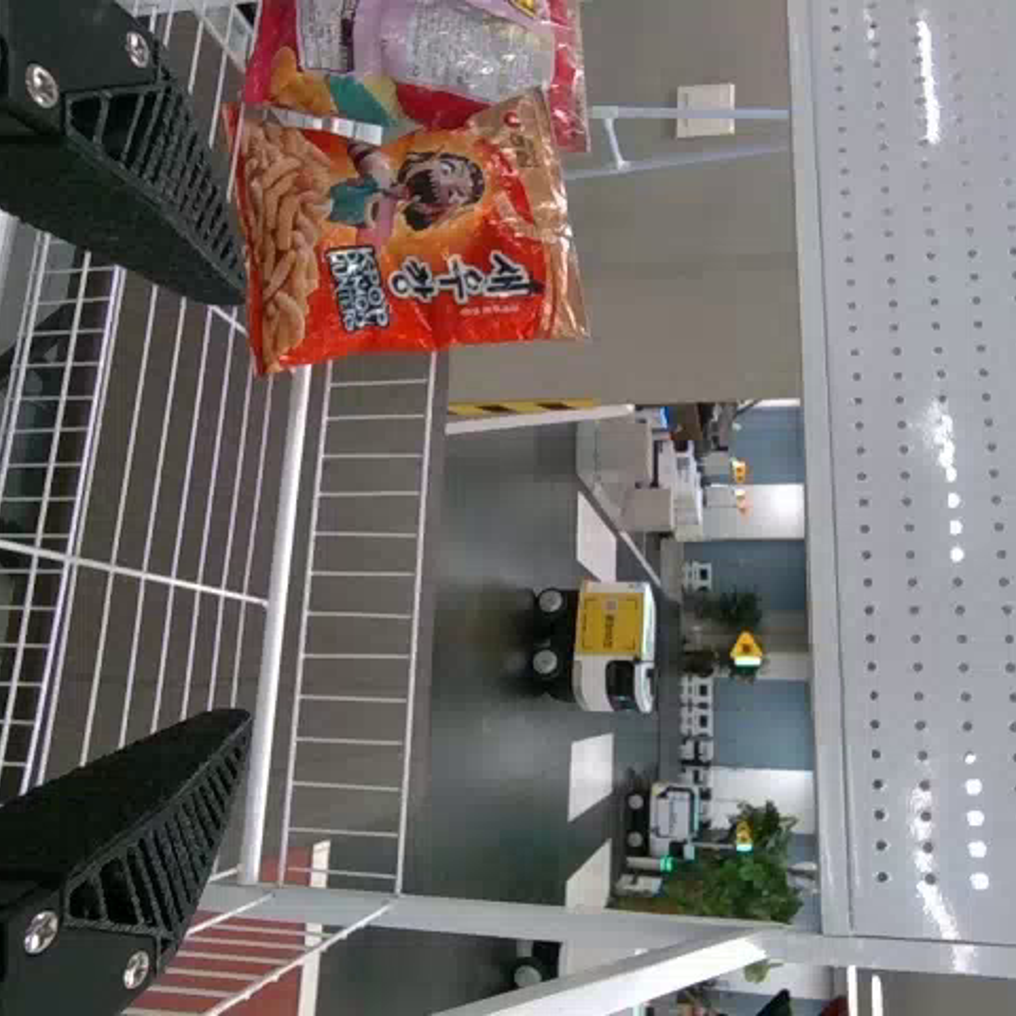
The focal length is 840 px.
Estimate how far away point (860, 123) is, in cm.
55.0
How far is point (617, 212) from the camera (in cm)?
171.0
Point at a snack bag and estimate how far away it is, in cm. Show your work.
Position in the image: (377, 62)
Endpoints: (248, 76), (583, 76)
Apparent span = 583 - 248 = 335 px
True span: about 22.5 cm
Distance from the camera = focal length * true span / apparent span = 840 * 22.5 / 335 = 56.4 cm
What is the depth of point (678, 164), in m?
1.70
